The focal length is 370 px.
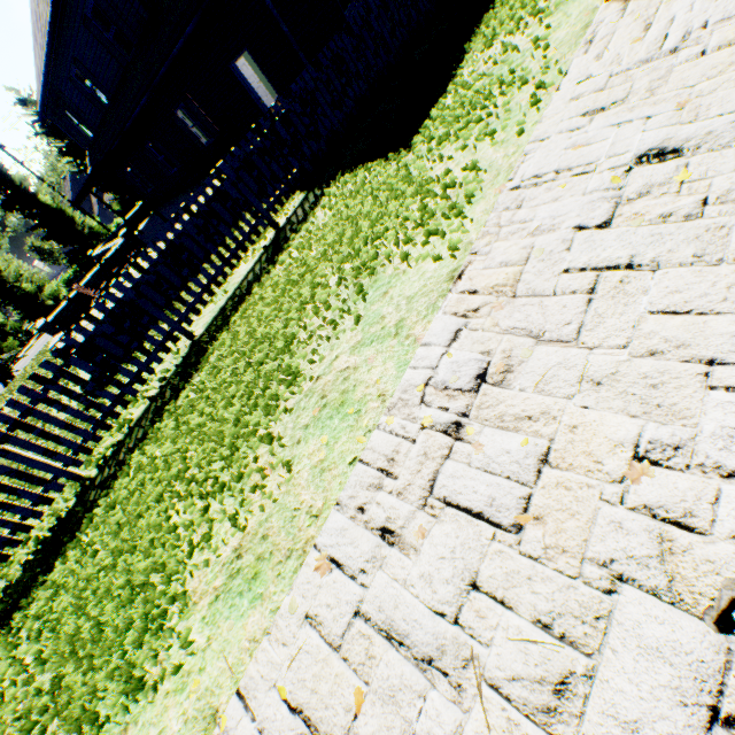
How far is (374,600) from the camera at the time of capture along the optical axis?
2051 millimetres

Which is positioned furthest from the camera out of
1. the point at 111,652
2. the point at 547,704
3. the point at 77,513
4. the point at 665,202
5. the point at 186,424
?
the point at 77,513

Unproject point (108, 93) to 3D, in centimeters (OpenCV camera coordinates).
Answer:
(-1156, -1223, 1641)

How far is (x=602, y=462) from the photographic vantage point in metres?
1.79

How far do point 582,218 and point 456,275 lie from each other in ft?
3.34

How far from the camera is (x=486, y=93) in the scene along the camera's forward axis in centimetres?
506

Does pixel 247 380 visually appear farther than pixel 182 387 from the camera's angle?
No

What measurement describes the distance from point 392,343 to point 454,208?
70.8 inches

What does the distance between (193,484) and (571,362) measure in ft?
12.1

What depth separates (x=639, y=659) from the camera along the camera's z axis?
1.37m

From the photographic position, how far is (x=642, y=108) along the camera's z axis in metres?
3.02

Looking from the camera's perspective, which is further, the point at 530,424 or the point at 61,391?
the point at 61,391

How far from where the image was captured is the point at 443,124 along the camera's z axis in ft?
16.8

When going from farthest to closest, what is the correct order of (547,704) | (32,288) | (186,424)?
(32,288) > (186,424) > (547,704)

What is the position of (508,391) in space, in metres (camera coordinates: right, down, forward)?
(0.88, 0.15, 2.29)

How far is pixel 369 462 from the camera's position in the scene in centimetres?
261

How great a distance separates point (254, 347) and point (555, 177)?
12.2 ft

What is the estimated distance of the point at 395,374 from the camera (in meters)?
3.03

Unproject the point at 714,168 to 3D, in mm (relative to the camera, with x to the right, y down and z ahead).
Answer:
(2204, -1264, 2332)

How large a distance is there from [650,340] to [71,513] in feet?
22.2

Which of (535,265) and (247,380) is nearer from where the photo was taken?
(535,265)

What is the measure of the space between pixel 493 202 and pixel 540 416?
7.92 ft

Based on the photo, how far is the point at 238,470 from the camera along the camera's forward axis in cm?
341
